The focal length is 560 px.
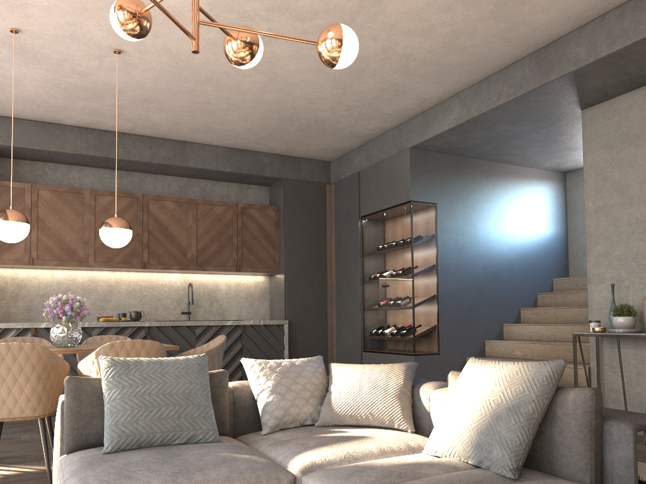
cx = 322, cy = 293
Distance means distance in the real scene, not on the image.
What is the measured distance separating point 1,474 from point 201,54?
3.33m

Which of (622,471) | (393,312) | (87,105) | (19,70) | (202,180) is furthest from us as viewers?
(202,180)

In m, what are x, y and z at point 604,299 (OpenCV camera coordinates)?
(2.35, 0.05, 4.66)

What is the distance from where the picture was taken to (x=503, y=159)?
6.33 m

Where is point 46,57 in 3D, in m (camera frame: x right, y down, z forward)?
(-2.19, -1.87, 4.43)

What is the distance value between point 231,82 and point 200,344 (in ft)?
9.55

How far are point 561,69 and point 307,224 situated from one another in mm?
3672

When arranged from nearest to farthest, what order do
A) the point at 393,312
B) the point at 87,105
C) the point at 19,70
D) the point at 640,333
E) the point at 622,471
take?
the point at 622,471
the point at 640,333
the point at 19,70
the point at 87,105
the point at 393,312

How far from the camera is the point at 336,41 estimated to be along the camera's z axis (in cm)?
244

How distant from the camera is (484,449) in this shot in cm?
205

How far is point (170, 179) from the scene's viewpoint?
689cm

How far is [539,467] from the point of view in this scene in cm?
214

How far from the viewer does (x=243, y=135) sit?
632 cm

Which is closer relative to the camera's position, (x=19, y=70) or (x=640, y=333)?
(x=640, y=333)

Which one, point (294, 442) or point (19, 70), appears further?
point (19, 70)

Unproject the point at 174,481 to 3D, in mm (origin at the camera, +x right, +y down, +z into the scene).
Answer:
(-553, 704, 2075)

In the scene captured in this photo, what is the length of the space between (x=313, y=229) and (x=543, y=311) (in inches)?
116

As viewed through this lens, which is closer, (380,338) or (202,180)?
(380,338)

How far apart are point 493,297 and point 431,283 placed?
89cm

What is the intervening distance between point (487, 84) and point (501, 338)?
2.83 meters

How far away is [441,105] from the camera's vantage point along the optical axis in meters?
5.42

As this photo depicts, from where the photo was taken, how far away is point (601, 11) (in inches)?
152

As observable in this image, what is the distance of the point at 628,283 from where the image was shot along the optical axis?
4.47 metres
